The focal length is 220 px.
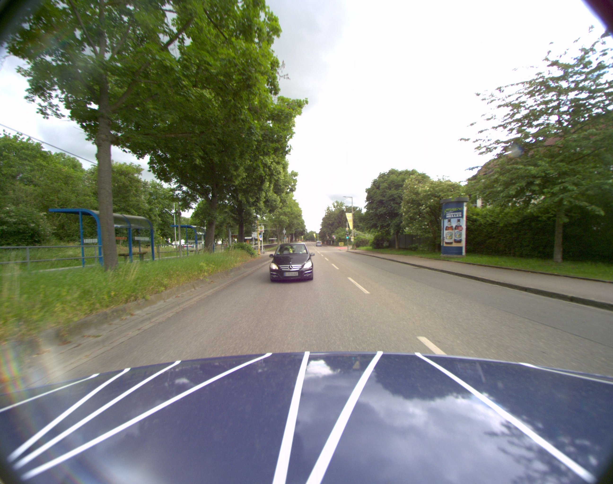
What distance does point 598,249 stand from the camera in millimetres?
9374

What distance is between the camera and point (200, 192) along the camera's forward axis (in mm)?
12281

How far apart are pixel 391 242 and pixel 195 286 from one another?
103ft

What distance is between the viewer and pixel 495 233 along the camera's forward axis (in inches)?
561

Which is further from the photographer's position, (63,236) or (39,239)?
(63,236)

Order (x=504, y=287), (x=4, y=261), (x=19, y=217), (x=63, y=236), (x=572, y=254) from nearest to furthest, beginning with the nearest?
1. (x=504, y=287)
2. (x=572, y=254)
3. (x=4, y=261)
4. (x=19, y=217)
5. (x=63, y=236)

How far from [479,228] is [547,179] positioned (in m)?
8.32

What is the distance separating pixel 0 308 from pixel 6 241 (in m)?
20.1

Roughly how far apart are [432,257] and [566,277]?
30.5 ft

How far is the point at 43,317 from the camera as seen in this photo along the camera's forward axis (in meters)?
3.46

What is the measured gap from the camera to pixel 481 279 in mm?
8552

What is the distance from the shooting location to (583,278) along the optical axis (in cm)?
744

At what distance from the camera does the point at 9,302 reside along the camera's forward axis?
340cm

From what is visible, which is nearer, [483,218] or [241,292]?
[241,292]

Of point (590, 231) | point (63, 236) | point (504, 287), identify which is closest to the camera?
point (504, 287)

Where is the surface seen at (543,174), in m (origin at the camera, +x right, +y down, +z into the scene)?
(8.28, -2.46, 7.57)

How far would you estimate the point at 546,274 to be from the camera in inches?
329

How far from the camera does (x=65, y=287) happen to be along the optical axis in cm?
402

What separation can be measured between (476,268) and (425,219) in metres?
7.26

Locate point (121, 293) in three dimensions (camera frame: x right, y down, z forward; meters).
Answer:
(-3.92, 1.04, 4.54)

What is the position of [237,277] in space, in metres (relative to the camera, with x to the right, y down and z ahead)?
(-3.38, 1.58, 10.43)

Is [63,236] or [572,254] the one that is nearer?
[572,254]

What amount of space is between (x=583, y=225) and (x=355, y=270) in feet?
34.1
